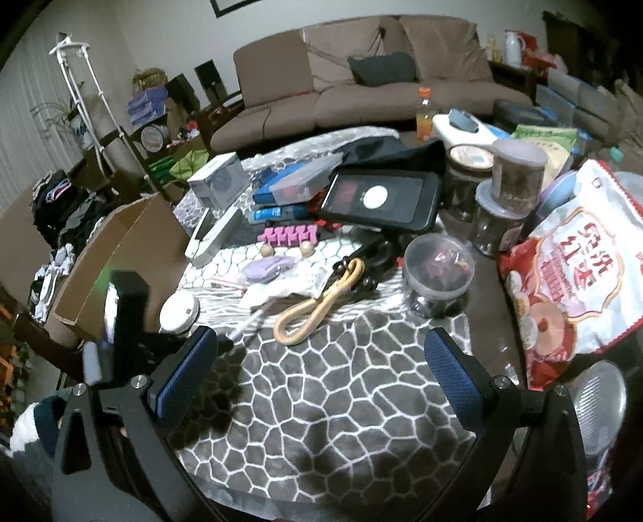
The actual distance between pixel (155, 114) and the table near (342, 402) is close to 2.203 m.
From the camera's viewpoint, the closer of pixel (152, 157) and the cardboard box near (117, 257) is the cardboard box near (117, 257).
From where the picture was taken, the table near (342, 402) is about 0.240 m away.
The camera is separated from pixel (515, 278) by 0.237 m.
Pixel (155, 114) and pixel (500, 252) differ in depth, and the closer of them is pixel (500, 252).
The image puts pixel (170, 129) at a depth of 1.527 m.
The z-distance from the camera to pixel (374, 342) is 0.279 m.
